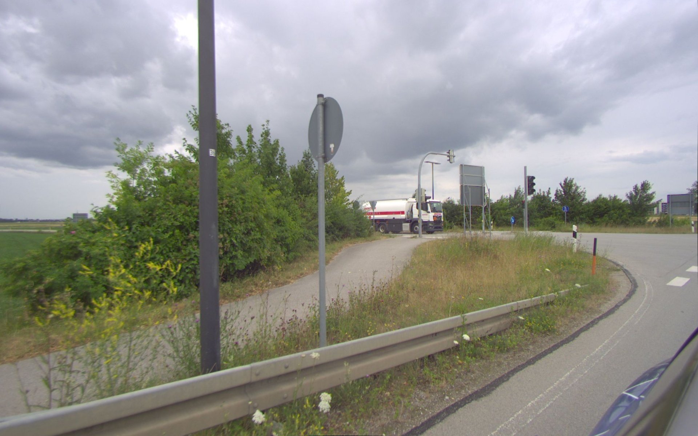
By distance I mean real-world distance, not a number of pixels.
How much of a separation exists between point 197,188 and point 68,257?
8.17ft

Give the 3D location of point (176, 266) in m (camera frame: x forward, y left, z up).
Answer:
(6.75, 3.13, -0.95)

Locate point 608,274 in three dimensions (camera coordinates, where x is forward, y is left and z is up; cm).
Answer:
(803, -588, -130)

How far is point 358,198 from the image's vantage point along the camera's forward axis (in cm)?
2372

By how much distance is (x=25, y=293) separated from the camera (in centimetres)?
541

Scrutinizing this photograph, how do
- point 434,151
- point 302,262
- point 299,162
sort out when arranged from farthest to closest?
point 434,151, point 299,162, point 302,262

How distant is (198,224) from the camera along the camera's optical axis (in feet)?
24.3

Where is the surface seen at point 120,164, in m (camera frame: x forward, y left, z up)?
(7.28, 4.51, 0.97)

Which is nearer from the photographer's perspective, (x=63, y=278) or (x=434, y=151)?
(x=63, y=278)

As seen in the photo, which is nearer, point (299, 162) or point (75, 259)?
point (75, 259)

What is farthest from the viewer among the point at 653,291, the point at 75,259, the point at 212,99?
the point at 653,291

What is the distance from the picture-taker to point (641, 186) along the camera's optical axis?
45.7m

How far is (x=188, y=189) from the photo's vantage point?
744 centimetres

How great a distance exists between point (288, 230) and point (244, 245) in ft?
12.7

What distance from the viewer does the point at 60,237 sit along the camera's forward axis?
584cm

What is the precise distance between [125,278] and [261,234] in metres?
3.51

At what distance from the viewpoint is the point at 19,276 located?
542cm

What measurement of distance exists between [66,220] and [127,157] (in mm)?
3348

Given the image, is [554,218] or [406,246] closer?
[406,246]

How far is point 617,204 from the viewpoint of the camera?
45.5 metres

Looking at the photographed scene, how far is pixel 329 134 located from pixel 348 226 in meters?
18.6

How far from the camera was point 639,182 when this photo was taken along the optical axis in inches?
1769

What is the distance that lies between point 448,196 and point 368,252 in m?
35.3
